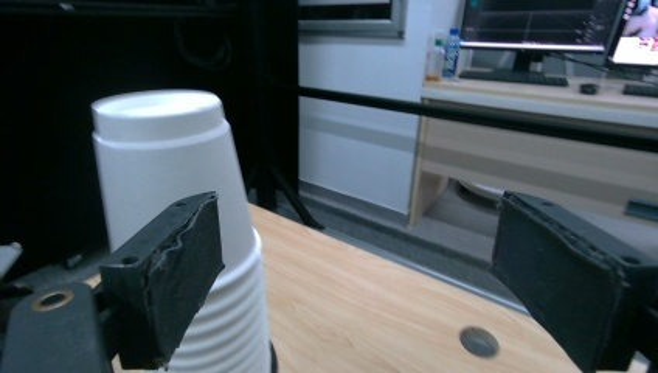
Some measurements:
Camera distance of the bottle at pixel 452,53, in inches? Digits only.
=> 59.3
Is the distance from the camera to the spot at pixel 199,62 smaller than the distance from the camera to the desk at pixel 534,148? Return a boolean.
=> false
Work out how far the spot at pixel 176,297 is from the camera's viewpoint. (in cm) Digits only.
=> 7.1
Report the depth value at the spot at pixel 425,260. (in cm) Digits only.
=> 161.0
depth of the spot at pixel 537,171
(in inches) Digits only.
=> 53.5
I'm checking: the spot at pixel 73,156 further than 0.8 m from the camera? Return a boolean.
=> true
